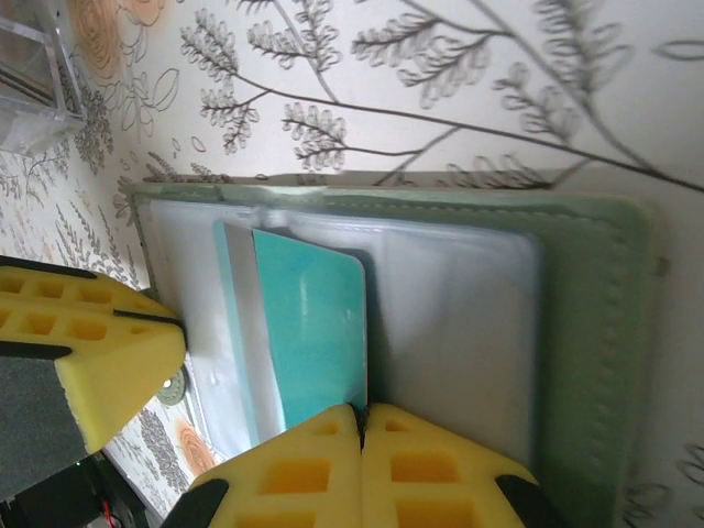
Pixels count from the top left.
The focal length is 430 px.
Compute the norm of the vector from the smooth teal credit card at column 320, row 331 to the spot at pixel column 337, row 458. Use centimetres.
~3.1 centimetres
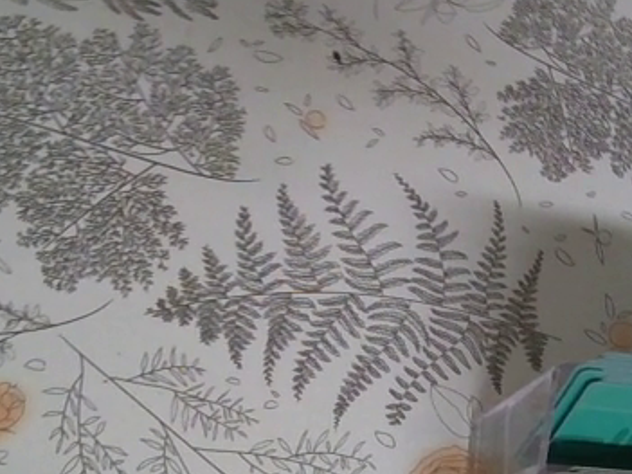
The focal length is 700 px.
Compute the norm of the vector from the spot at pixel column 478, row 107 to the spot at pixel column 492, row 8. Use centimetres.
~4.6 centimetres
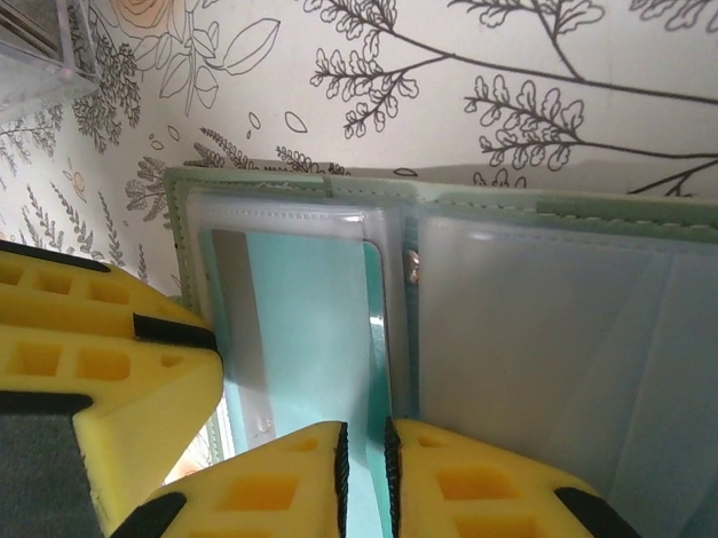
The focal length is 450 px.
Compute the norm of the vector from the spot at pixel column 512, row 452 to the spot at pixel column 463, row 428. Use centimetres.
~1.0 centimetres
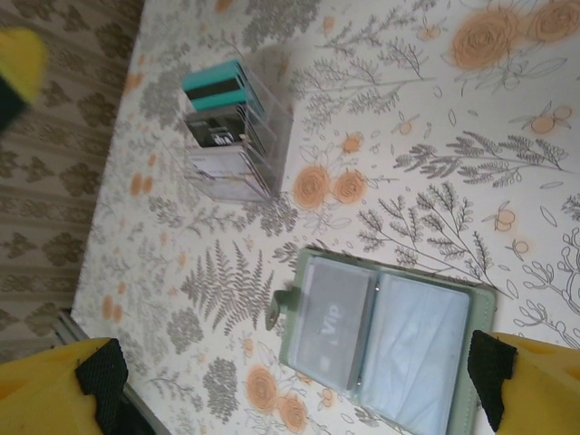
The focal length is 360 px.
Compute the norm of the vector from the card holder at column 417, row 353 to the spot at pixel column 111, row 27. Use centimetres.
~78.4 centimetres
